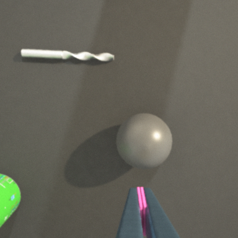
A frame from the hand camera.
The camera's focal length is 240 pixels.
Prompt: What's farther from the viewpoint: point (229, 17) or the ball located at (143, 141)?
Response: point (229, 17)

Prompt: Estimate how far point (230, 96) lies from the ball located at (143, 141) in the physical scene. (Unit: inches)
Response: 4.8 inches

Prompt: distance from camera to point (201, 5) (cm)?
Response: 25.3 centimetres

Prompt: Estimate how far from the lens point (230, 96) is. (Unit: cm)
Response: 26.6 centimetres

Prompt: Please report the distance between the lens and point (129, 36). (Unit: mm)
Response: 259 millimetres

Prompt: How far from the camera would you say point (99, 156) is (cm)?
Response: 27.8 centimetres

